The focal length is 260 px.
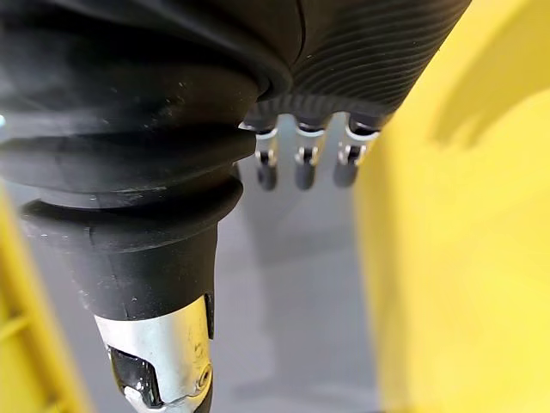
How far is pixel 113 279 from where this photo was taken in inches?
2.67

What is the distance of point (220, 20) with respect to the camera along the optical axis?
45 millimetres

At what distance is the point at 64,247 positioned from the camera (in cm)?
5.9

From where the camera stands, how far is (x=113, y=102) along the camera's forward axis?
44 millimetres

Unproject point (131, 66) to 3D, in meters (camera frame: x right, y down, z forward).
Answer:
(-0.022, -0.025, 0.042)

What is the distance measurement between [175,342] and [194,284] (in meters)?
0.02

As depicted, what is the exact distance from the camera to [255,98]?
0.07 metres

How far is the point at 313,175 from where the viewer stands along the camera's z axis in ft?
0.71

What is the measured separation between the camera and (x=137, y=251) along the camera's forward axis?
63 millimetres

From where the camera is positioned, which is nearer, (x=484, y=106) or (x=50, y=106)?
(x=50, y=106)

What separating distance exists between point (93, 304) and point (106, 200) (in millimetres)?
36

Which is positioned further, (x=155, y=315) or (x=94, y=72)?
(x=155, y=315)

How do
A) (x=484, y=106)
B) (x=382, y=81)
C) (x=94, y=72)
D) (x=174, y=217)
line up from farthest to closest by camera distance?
1. (x=484, y=106)
2. (x=382, y=81)
3. (x=174, y=217)
4. (x=94, y=72)

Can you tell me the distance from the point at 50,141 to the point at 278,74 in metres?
0.05

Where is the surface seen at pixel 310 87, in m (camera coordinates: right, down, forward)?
(0.014, -0.043, 0.086)

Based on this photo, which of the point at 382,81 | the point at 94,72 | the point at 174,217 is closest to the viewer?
the point at 94,72

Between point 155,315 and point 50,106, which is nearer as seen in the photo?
point 50,106

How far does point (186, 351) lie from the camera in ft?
0.29

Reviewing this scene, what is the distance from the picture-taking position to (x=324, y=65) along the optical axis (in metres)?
0.08

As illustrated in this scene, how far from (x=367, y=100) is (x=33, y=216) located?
0.10 m

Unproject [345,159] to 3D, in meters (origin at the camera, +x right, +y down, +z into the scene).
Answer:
(0.054, -0.040, 0.179)

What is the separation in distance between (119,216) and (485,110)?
12.42 inches
